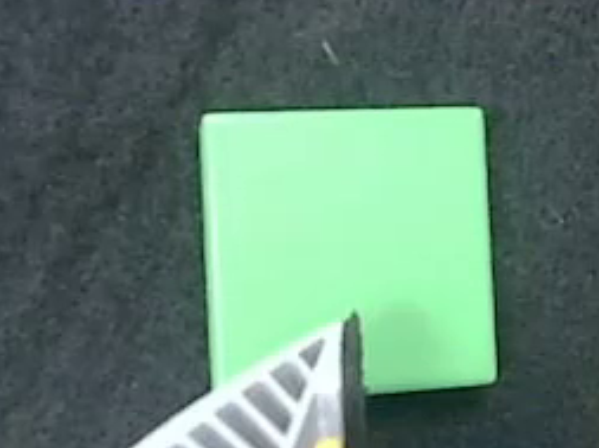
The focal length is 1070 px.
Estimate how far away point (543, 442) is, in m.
0.14
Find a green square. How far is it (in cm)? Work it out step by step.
Position in the image: (339, 209)
Opposite edges: (207, 256), (489, 244)
Apparent size = sqrt((489 - 207)**2 + (256 - 244)**2) = 282 px
True size ~ 3.4 cm
Distance = focal length * true size / apparent size = 1070 * 3.4 / 282 = 12.9 cm
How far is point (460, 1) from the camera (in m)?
0.14
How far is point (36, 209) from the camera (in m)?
0.13
